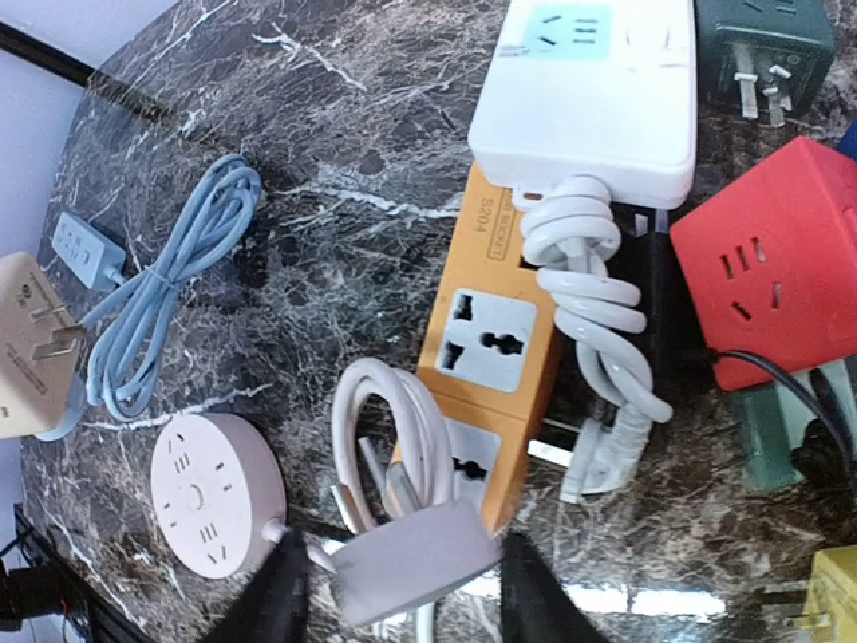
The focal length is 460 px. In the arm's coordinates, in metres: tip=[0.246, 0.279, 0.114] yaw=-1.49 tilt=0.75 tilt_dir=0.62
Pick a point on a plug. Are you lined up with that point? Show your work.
Plug: pixel (766, 50)
Where the gripper would land if lowered vertically: (418, 555)
Error right in the picture: about 0.121 m
Error up in the picture: about 0.157 m
Picture right, in the arm's axes = (cos(yaw), sin(yaw)) = (cos(-1.49), sin(-1.49)) = (0.081, -0.997)
Picture up, in the arm's axes = (-sin(yaw), cos(yaw)) = (0.997, 0.081)
Move = error right * picture right + error up * picture up = 0.121 * (0.081, -0.997) + 0.157 * (0.997, 0.081) = (0.166, -0.108) m
New position = tip + move = (0.246, 0.279) + (0.166, -0.108) = (0.412, 0.171) m
Length of the move = sqrt(0.166^2 + (-0.108)^2) = 0.198 m
Lined up (within 0.02 m)? 0.198 >= 0.02, so no
